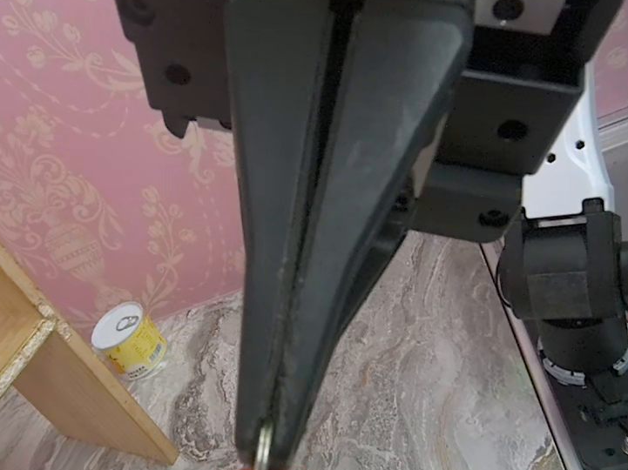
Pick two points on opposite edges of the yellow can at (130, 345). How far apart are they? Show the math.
Physical size ≈ 9.0 cm
Edge pixels: (108, 311), (148, 372)
Size in the image = √((148 − 108)² + (372 − 311)²) = 73 px
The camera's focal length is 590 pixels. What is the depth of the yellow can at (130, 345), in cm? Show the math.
Distance from the camera = focal length × physical size ÷ size in the image = 590 × 9.0 ÷ 73 = 72.7 cm
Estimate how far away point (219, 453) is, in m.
0.605
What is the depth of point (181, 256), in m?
0.847
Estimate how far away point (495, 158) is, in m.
0.143
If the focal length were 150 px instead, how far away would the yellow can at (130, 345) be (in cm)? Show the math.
Distance from the camera = focal length × physical size ÷ size in the image = 150 × 9.0 ÷ 73 = 18.5 cm
